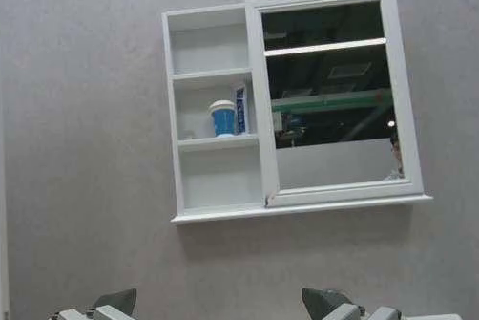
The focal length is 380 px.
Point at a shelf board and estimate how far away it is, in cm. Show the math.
Pixel: (236, 140)
Endpoints: (178, 146), (257, 139)
Span in the image = √((257 - 178)² + (146 - 139)²) = 79 px
Physical span ≈ 25.5 cm
Distance = focal length · physical span / span in the image = 380 · 25.5 / 79 = 122.7 cm
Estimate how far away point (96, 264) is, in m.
1.29
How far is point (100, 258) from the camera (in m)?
1.29
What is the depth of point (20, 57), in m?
1.38
